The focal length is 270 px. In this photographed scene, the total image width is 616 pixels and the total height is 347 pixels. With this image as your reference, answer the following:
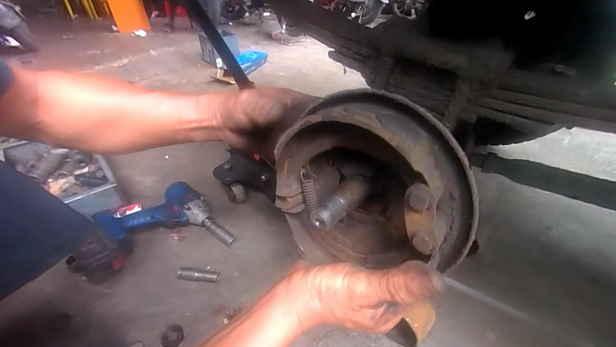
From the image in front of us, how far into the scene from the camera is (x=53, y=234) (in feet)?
0.737

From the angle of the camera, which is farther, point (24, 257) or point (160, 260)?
point (160, 260)

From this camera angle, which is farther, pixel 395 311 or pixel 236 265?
pixel 236 265

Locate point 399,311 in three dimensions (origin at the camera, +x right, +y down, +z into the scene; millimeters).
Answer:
(76, 114, 221)

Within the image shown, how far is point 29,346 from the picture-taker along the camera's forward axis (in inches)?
15.96

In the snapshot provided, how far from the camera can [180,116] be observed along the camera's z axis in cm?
29.3

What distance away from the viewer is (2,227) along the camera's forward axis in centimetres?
20.2

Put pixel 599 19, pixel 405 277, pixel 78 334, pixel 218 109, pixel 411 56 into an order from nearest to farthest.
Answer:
pixel 405 277
pixel 411 56
pixel 218 109
pixel 78 334
pixel 599 19

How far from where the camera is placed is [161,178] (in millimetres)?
746

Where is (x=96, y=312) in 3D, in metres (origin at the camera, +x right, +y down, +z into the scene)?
(-0.361, 0.238, 0.458)

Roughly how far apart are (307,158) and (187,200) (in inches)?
17.97

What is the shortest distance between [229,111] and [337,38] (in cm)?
12.6

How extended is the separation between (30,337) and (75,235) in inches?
13.97

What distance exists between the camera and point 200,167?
0.803m

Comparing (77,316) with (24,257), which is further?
(77,316)

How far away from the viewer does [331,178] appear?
0.254 meters

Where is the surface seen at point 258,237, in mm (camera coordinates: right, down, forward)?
(-112, 142, 599)

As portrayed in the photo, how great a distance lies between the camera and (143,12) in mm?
2232

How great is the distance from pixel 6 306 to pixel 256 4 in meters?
2.350

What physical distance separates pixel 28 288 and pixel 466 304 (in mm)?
777

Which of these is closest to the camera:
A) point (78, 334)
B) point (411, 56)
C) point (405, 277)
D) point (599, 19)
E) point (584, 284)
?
point (405, 277)

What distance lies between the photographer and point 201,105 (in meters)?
0.288

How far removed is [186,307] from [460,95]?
0.520m
